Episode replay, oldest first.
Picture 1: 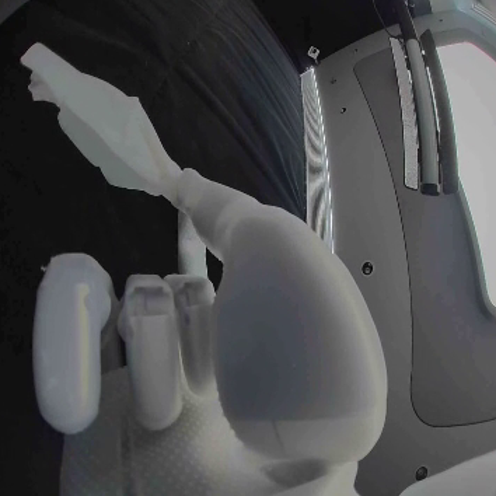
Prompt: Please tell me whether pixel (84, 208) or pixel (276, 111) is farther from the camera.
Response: I think pixel (276, 111).

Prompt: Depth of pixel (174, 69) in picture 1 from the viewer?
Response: Roughly 2.3 feet.

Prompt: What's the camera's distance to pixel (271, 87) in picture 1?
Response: Pixel (271, 87) in picture 1 sits about 4.8 feet away.

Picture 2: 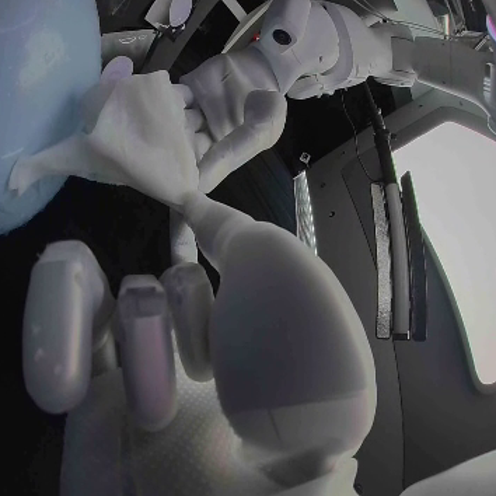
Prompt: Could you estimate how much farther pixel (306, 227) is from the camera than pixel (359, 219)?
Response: 1.7 feet farther.

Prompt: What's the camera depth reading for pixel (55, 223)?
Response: Its depth is about 1.3 feet.

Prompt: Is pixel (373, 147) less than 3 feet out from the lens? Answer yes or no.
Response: No.

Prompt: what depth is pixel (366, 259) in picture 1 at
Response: 4.0 feet.

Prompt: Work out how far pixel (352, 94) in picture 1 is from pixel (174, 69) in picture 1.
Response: roughly 6.1 feet

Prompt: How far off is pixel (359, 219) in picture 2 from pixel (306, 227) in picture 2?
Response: It comes to 2.2 feet.

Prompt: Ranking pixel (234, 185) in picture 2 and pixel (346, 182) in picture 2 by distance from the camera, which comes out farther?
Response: Pixel (346, 182) in picture 2.

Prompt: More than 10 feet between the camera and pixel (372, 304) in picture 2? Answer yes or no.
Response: No.

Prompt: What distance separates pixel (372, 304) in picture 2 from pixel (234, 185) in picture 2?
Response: About 4.3 feet, straight-line.

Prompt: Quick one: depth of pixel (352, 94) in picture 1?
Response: Around 5.3 feet.

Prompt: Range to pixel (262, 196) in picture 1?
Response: Somewhere near 3.8 feet.

